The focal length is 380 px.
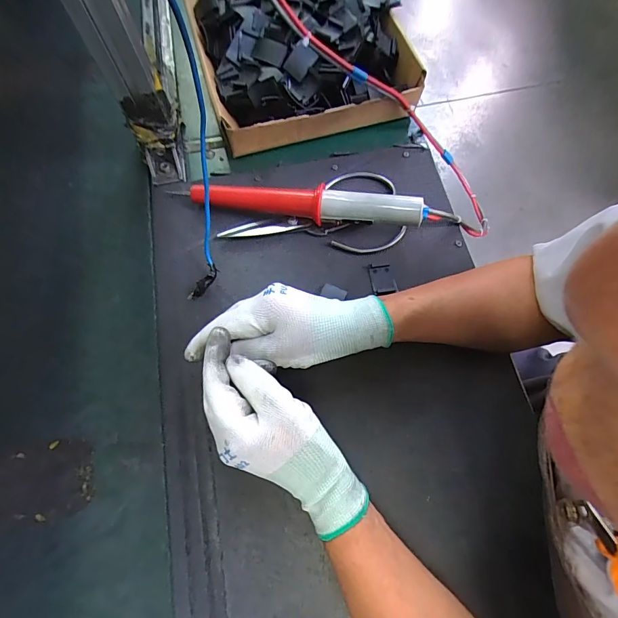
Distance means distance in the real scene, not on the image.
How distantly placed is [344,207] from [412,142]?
0.156 meters

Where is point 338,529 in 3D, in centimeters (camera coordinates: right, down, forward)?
(2.1, 16.1, 27.5)

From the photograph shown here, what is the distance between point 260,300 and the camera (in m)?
0.312

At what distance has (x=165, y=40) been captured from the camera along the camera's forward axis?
565 millimetres

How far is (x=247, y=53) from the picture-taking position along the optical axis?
44.6 cm

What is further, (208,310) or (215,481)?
(208,310)

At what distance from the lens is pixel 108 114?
0.501 metres

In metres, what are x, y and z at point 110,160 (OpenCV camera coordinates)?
(-0.253, -0.189, 0.480)

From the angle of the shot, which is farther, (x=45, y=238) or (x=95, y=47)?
(x=45, y=238)

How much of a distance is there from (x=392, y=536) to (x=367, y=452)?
0.070 m

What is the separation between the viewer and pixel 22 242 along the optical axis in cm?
44.3

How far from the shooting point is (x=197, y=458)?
1.122 feet

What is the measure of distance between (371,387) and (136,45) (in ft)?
1.292

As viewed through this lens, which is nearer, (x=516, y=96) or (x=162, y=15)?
(x=162, y=15)

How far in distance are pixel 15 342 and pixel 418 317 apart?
409mm

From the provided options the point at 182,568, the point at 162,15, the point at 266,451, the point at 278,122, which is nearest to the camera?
the point at 266,451

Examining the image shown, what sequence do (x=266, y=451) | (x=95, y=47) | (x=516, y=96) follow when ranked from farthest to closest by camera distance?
1. (x=516, y=96)
2. (x=95, y=47)
3. (x=266, y=451)

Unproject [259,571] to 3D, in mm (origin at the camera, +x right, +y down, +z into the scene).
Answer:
(-41, 218, 312)

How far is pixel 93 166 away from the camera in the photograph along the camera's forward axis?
1.569 feet

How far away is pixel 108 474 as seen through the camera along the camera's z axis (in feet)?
1.123

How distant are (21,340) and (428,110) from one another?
1.727 m

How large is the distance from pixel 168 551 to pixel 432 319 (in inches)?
11.79

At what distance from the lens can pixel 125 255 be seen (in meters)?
0.422
